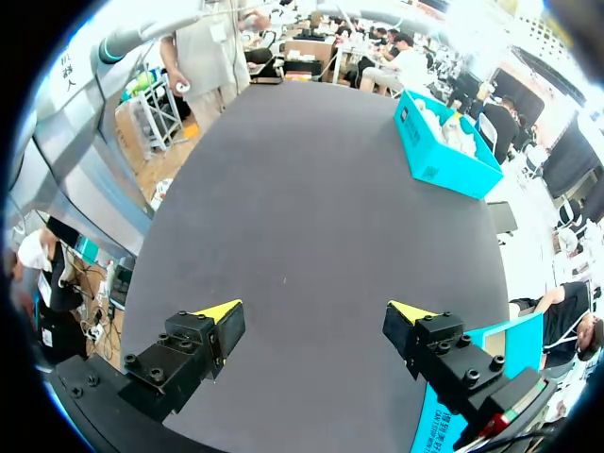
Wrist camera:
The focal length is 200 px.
Which is the far one, the spot at pixel [310, 385] or the spot at pixel [336, 117]?
=> The more distant is the spot at pixel [336, 117].
Depth estimate for the spot at pixel [258, 113], please. Answer in cm.
=> Close to 57.5 centimeters.
How far is the spot at pixel [279, 120] from me, looking through this camera, in cm?
=> I'd say 56.1 centimeters.
150 centimeters — is the spot at pixel [389, 116] closer than that to the camera? True or false?
=> true
Estimate how far the spot at pixel [279, 120] lies from the spot at pixel [460, 328] in the physical scene. Answer in cm.
=> It's about 66.6 centimeters.
Which is the far one, the spot at pixel [460, 328] or the spot at pixel [352, 138]?
=> The spot at pixel [352, 138].
